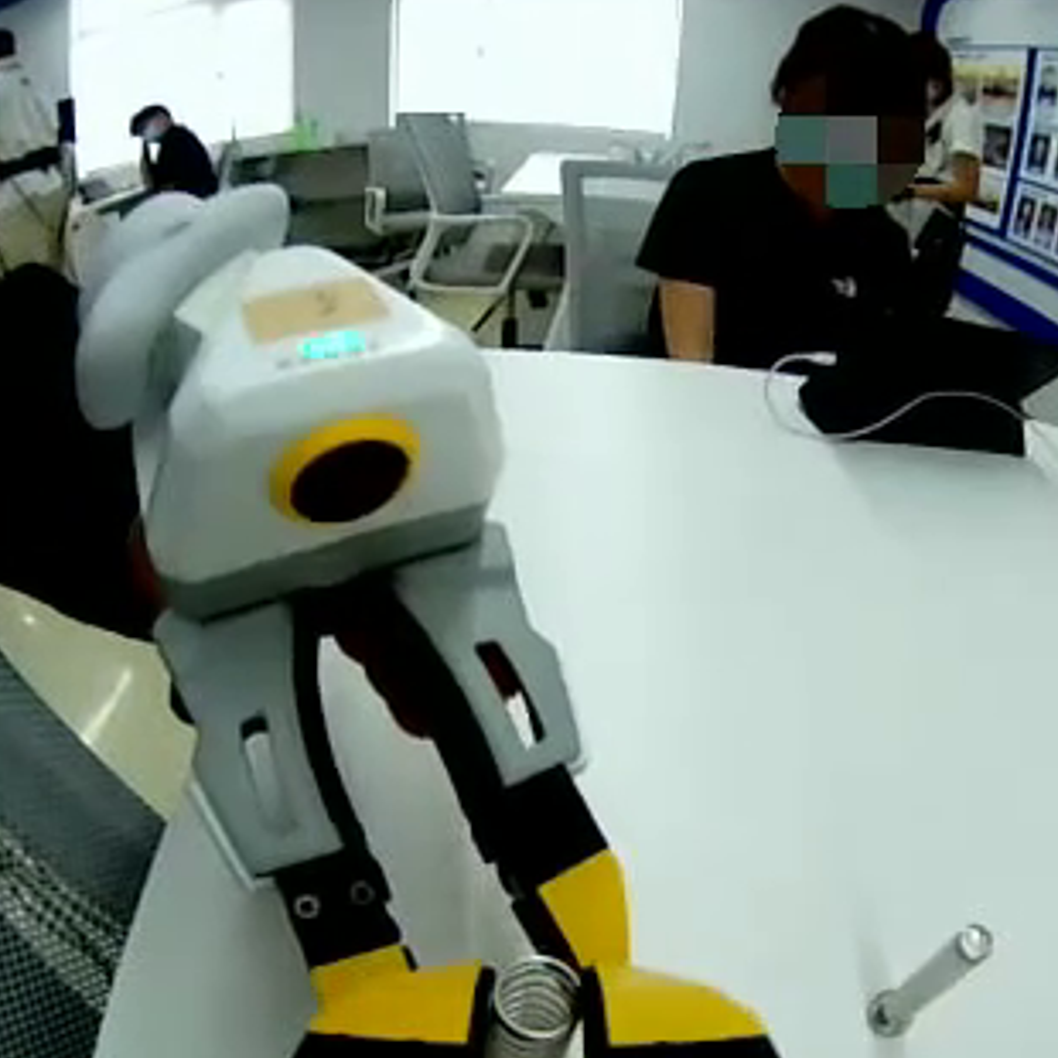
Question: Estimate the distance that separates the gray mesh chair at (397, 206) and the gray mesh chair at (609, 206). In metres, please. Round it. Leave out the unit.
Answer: 2.99

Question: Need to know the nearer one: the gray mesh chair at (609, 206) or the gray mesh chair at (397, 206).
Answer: gray mesh chair at (609, 206)

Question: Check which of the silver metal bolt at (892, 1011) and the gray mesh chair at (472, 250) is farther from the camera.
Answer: gray mesh chair

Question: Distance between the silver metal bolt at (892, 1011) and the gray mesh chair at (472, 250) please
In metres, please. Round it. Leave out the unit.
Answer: 2.35

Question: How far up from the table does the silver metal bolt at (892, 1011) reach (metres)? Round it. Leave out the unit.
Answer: 0.06

